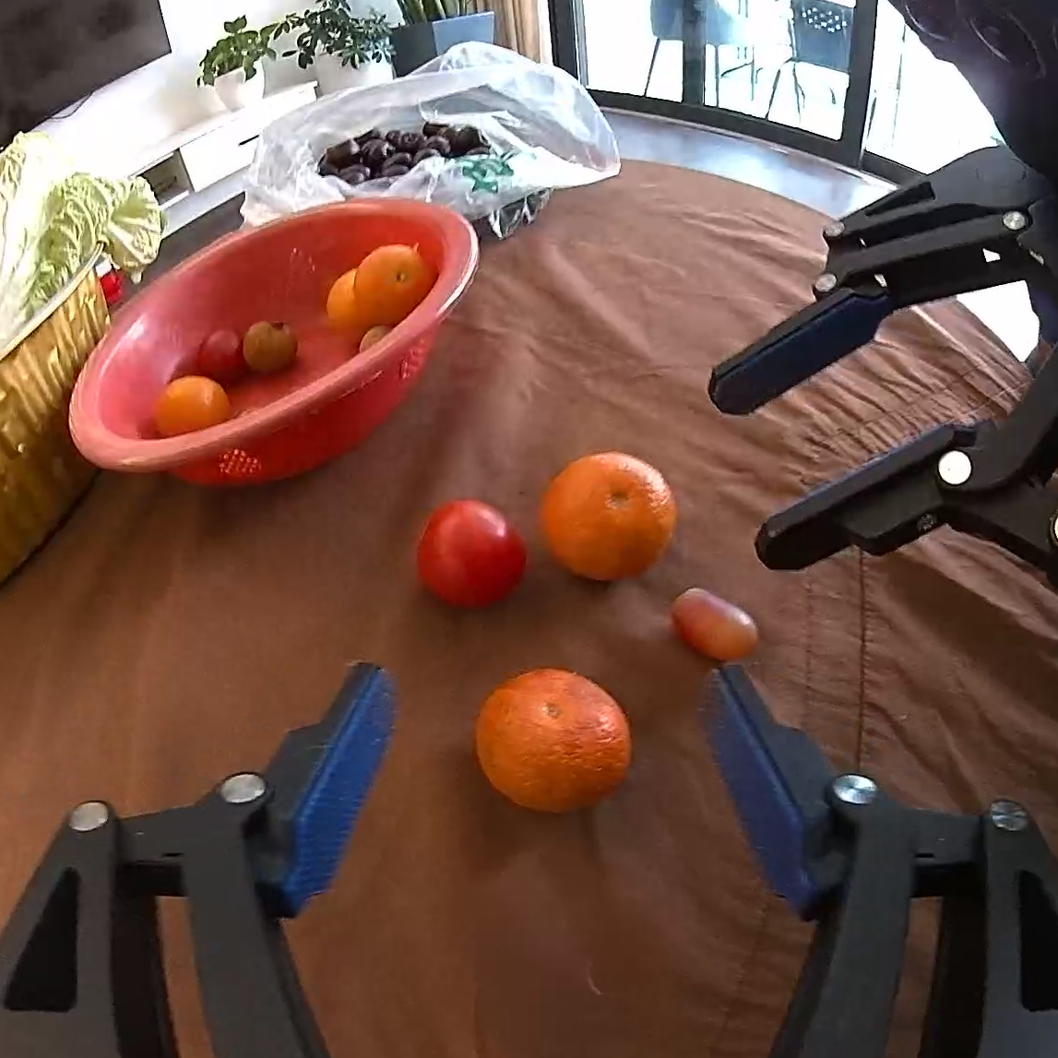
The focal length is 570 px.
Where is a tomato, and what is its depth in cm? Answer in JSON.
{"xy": [469, 555], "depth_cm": 16.1}
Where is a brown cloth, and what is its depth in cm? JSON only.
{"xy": [505, 971], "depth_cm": 11.2}
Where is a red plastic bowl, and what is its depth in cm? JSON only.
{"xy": [300, 418], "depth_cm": 15.9}
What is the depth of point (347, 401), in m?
0.185
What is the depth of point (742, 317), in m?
0.261
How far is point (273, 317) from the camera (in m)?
0.275
